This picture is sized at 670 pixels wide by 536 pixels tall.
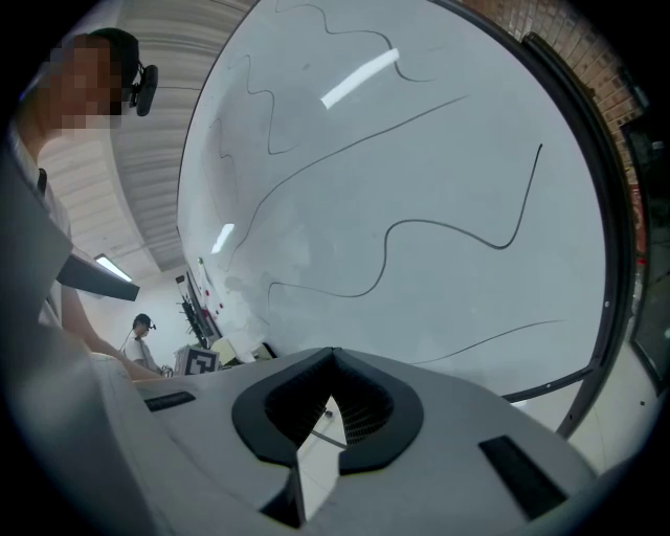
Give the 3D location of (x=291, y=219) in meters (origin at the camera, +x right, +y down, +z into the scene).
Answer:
(-0.055, -0.064, 0.199)

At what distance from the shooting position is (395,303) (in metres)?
0.158

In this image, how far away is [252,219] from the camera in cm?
24.6

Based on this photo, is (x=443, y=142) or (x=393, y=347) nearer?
(x=443, y=142)

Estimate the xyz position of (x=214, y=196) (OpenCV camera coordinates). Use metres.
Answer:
(-0.294, -0.177, 0.314)

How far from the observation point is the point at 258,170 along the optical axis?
0.673ft

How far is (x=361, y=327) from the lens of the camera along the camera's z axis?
0.192 meters

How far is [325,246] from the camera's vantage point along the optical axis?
0.601 feet

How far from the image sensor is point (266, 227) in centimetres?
23.2

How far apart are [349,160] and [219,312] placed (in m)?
0.781

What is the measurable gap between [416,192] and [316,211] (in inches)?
4.19

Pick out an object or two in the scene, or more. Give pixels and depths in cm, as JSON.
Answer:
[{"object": "marked whiteboard", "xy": [419, 188], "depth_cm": 11.4}]

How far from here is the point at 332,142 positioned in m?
0.137

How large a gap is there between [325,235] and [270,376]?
0.147m

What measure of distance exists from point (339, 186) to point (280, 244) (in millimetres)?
124

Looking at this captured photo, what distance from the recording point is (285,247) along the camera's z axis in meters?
0.222

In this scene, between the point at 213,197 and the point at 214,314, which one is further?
the point at 214,314

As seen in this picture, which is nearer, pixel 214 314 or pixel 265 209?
pixel 265 209
